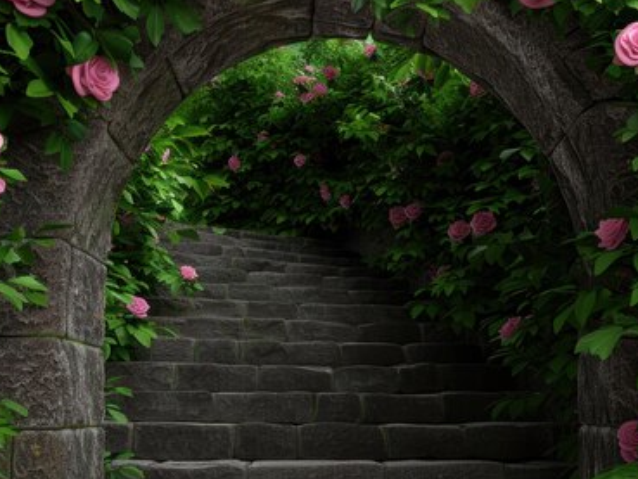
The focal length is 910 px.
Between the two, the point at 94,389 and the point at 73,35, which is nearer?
the point at 73,35

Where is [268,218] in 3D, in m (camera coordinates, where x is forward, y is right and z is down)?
(7.89, -0.43, -0.18)

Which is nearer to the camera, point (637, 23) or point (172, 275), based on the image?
point (637, 23)

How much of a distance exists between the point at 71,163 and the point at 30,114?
16 centimetres

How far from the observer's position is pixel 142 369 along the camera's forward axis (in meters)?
4.27

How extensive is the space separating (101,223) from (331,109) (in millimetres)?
4527

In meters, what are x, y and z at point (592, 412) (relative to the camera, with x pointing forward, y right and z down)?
(2.71, 0.81, 0.52)

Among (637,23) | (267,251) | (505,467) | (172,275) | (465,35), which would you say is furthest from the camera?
(267,251)

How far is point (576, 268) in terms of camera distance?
3025 mm

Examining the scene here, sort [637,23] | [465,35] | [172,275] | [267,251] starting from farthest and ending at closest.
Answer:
[267,251]
[172,275]
[465,35]
[637,23]

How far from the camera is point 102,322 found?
283 cm

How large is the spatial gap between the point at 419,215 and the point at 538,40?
2583 mm

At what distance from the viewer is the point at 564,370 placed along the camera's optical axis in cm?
304

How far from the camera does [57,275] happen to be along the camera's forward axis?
94.2 inches

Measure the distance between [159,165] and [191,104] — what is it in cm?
444

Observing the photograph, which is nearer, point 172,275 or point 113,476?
point 113,476

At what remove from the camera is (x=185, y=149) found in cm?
448

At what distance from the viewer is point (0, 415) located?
225cm

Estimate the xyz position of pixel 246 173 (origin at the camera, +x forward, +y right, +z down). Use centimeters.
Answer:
(808, -64, -58)

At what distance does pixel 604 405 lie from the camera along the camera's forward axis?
2582 millimetres

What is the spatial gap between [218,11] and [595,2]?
101 cm

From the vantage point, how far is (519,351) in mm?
3599

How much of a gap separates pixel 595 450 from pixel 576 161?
845 millimetres
